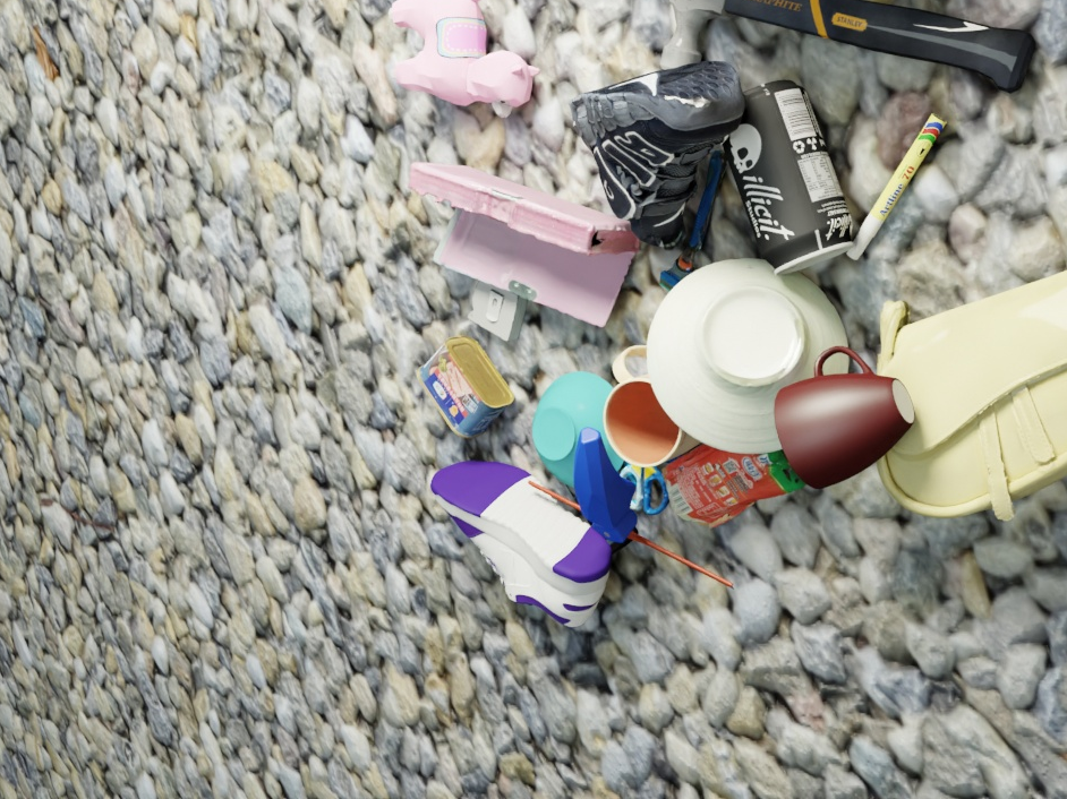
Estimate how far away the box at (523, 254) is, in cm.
103.1
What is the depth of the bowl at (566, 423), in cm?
105.3
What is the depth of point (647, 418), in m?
0.92
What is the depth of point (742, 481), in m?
0.95
